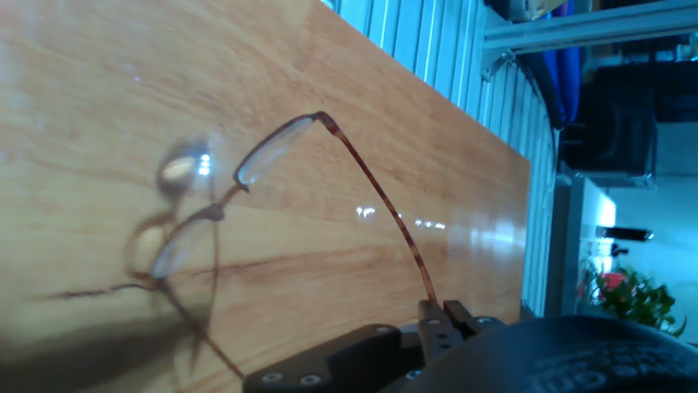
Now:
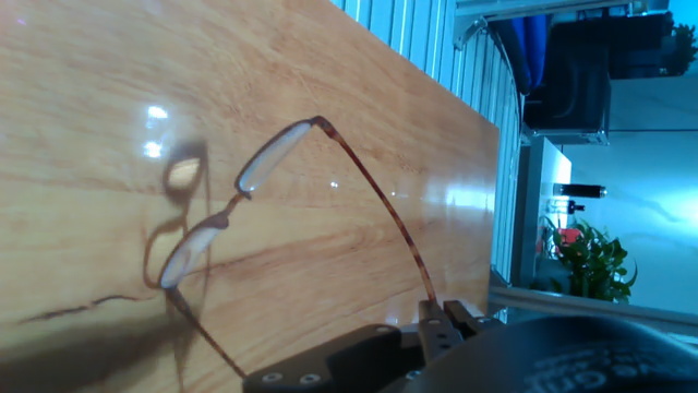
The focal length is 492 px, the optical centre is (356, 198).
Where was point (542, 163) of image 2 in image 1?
[583, 204]
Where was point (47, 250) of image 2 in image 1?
[72, 234]
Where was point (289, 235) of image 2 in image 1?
[305, 245]
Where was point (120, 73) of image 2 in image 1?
[150, 80]
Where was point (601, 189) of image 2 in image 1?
[647, 233]
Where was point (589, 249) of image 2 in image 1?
[634, 295]
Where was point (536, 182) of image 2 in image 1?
[576, 225]
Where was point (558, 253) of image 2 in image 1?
[601, 297]
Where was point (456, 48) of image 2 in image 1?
[484, 79]
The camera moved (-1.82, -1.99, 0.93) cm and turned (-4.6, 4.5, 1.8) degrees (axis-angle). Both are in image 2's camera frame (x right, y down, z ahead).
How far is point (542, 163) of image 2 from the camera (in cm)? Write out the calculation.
In image 1: (583, 204)
Lens distortion: small
Corrected for the turn = (583, 204) rotated by (4.6, -4.5, -1.8) degrees = (538, 159)
Disparity in x = 538 - 542 = -4 px, too small to triangulate
Depth by eye ≈ 213.0 cm
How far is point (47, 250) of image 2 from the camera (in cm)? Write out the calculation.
In image 1: (72, 234)
Lens distortion: small
Corrected for the turn = (72, 234) rotated by (4.6, -4.5, -1.8) degrees = (20, 205)
Disparity in y = 205 - 250 = -45 px
Pixels from centre = 205 - 198 = 7 px
Depth = (focal length * move down - pixels from centre * move ahead) / disparity = (492 * (-1.99) - 7 * 0.93) / (-45) = (-979.08 - 6.51) / (-45) = -985.59 / (-45) = 21.9 cm
